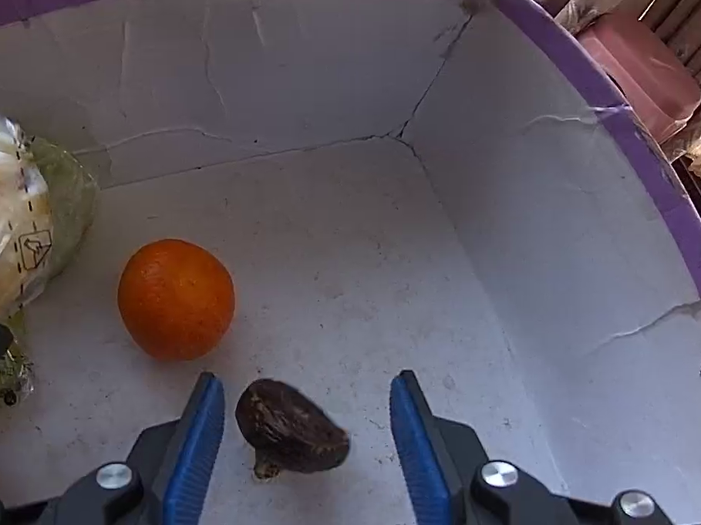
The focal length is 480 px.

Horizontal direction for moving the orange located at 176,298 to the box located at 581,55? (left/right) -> Right.
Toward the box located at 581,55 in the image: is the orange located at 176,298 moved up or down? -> Up.
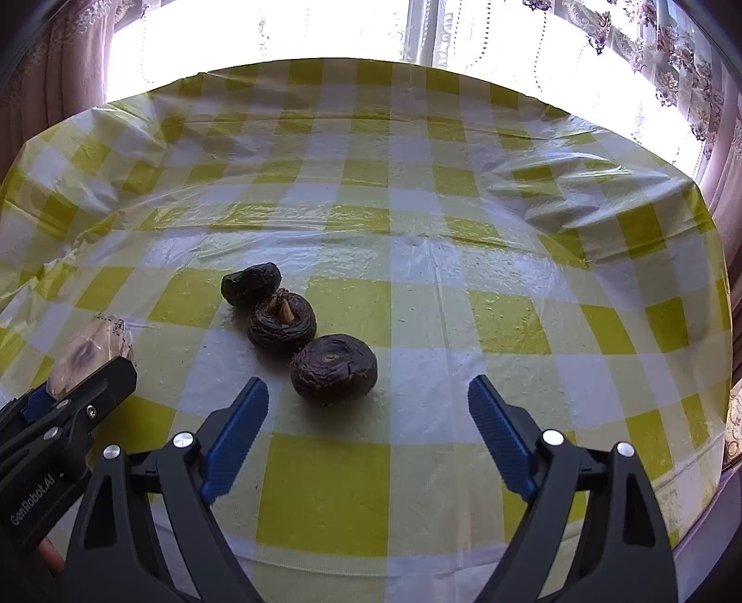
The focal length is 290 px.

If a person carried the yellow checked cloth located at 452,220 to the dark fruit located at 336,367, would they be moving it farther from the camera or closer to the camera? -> Closer.
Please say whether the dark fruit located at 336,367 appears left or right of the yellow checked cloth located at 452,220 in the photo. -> Left.
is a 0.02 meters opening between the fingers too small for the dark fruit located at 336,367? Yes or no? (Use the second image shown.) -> Yes.
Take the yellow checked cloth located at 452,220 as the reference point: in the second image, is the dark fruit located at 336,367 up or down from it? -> Down.
